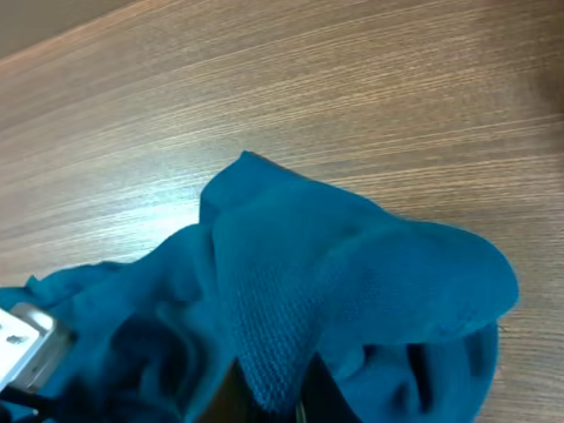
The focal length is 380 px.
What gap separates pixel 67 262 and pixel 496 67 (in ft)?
1.403

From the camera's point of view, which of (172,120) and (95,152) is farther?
(95,152)

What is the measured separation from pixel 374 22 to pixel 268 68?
95 millimetres

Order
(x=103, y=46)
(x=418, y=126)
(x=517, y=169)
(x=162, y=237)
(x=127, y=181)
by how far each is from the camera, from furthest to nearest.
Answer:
(x=103, y=46) > (x=127, y=181) > (x=162, y=237) > (x=418, y=126) > (x=517, y=169)

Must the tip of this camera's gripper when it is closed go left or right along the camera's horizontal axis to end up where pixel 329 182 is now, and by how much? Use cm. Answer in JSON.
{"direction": "right", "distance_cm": 3.7}

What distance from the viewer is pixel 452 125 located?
0.891 feet

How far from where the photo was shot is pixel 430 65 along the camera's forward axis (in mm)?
284

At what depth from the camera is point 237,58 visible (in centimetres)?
35.1

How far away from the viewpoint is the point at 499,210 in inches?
9.98

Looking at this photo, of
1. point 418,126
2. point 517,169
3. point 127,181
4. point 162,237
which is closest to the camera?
point 517,169

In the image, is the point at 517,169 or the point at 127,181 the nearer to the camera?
the point at 517,169

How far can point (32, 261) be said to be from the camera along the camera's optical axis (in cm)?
41.8

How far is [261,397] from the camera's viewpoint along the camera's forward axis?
0.217 ft

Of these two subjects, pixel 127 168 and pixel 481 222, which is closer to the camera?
pixel 481 222

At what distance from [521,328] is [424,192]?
0.106m

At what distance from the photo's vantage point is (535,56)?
0.845 ft

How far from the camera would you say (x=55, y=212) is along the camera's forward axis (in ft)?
1.359

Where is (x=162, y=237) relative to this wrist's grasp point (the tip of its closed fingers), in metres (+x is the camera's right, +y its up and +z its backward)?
(-0.111, 0.010, -0.259)

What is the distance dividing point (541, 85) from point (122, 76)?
1.247ft

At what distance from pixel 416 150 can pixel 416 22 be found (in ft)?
0.336

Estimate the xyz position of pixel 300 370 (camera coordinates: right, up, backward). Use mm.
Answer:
(3, -29, -70)

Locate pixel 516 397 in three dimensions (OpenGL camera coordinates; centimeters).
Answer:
(14.7, -11.6, -23.6)

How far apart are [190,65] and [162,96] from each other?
0.042 m

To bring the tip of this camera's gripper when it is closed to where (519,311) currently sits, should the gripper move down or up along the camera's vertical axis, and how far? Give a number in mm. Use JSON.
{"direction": "down", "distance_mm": 30}

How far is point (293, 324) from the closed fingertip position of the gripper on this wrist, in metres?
0.017

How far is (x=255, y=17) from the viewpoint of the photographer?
349 mm

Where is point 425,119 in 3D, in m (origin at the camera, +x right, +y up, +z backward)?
(0.106, 0.068, -0.279)
